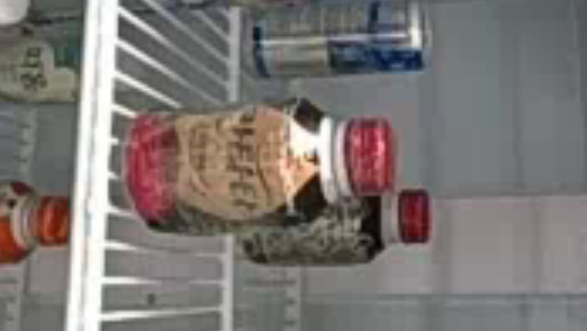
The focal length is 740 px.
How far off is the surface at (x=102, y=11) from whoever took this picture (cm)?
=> 36.4 centimetres
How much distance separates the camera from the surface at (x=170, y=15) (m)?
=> 0.432 metres
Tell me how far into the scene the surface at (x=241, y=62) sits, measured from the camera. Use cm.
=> 53.8 centimetres
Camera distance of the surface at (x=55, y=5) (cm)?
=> 65.9 centimetres
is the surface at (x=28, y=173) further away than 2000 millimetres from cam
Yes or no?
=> no
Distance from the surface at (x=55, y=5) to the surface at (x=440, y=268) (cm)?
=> 40.7 centimetres
